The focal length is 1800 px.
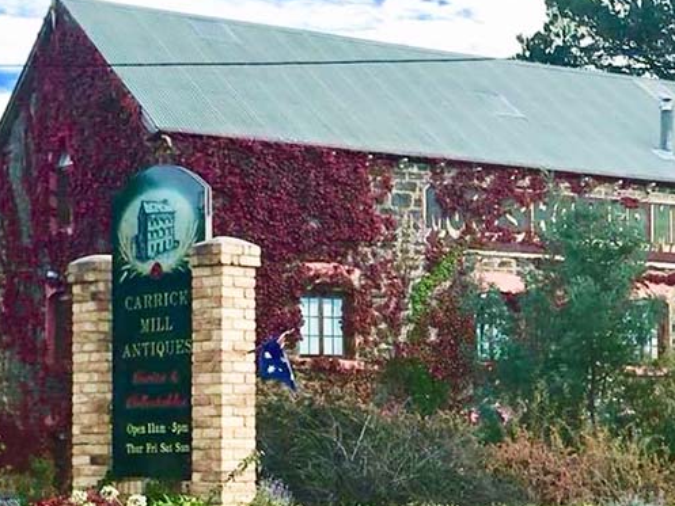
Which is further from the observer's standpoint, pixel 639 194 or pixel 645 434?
pixel 639 194

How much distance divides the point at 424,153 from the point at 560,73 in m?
7.68

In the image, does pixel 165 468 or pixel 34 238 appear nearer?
pixel 165 468

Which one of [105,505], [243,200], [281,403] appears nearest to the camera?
[105,505]

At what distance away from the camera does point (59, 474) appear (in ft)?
87.1

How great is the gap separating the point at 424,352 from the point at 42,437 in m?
5.94

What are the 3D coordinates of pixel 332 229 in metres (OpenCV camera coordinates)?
(-0.08, -0.33, 26.06)

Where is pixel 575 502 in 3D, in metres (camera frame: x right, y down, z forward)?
(2.64, 2.78, 19.90)

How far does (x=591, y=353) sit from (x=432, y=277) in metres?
3.57

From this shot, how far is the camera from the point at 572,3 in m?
48.0

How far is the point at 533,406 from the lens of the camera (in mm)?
23450

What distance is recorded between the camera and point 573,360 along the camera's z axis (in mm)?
24302

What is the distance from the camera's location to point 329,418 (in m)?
19.8

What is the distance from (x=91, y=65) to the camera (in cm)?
2699

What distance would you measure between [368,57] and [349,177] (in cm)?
499

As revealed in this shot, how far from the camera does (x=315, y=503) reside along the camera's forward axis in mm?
18605

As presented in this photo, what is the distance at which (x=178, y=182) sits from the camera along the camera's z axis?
1726cm

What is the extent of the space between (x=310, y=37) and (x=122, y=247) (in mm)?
13140

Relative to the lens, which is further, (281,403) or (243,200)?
(243,200)

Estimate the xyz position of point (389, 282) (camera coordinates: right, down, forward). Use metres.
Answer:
(0.76, 0.44, 26.55)

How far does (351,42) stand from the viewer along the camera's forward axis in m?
30.8

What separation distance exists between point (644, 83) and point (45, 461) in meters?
15.0

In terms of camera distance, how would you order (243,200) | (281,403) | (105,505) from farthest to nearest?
1. (243,200)
2. (281,403)
3. (105,505)
